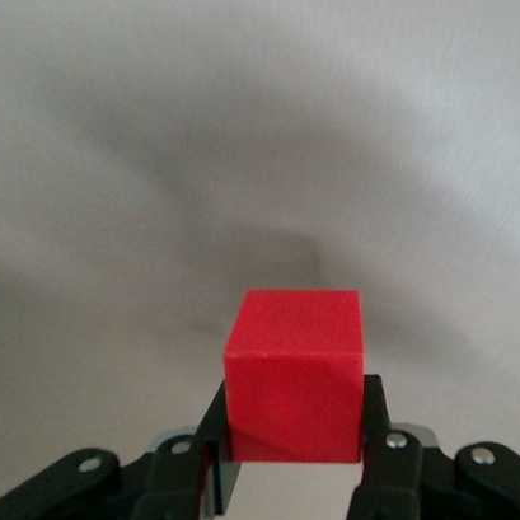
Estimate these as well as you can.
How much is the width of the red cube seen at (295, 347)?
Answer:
Around 3.4 centimeters.
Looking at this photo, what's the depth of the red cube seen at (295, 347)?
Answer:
Around 12.1 centimeters.
